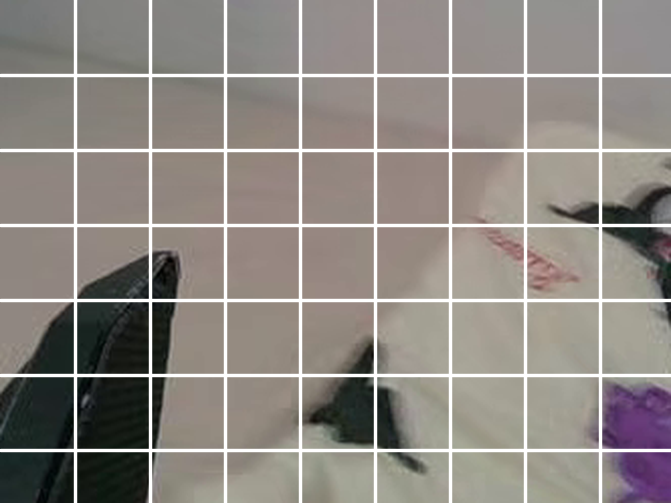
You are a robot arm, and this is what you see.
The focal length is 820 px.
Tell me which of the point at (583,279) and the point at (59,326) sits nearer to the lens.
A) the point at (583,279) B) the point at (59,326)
B
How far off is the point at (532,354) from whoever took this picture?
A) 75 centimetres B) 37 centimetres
A
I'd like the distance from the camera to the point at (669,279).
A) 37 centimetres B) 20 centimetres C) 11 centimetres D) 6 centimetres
C
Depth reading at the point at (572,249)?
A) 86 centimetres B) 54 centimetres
A
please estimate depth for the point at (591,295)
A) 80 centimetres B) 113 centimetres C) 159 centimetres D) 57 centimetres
A
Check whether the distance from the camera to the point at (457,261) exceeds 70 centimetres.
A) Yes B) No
A
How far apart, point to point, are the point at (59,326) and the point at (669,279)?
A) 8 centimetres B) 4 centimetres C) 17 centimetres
A
